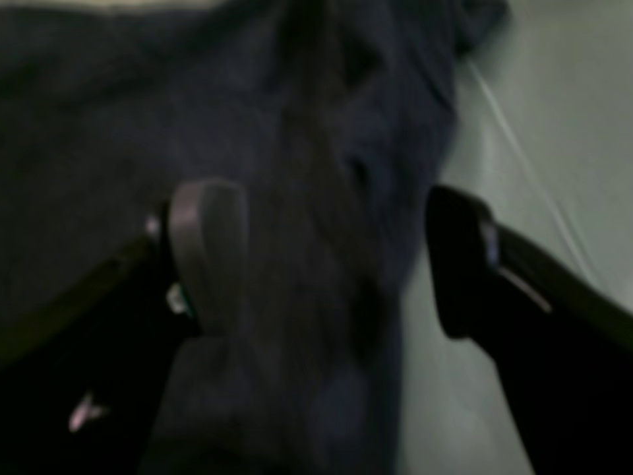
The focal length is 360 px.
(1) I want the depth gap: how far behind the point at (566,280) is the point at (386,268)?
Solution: roughly 9.0 cm
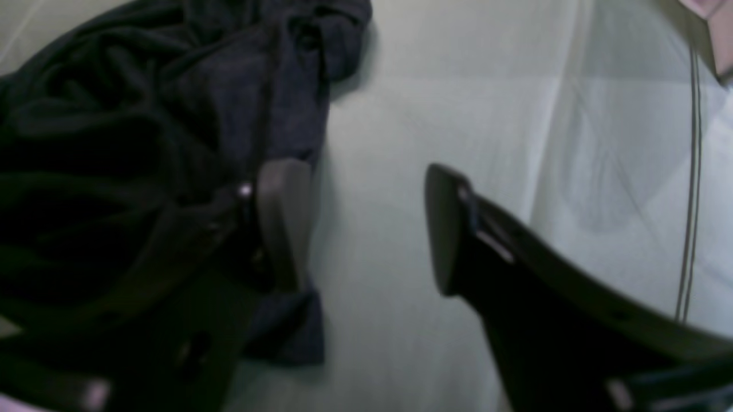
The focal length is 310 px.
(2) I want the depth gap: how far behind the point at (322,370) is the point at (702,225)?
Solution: roughly 6.3 cm
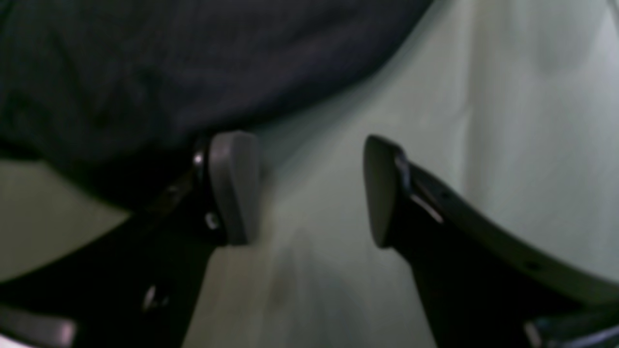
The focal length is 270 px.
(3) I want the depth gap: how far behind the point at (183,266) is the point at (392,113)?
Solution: roughly 11.1 cm
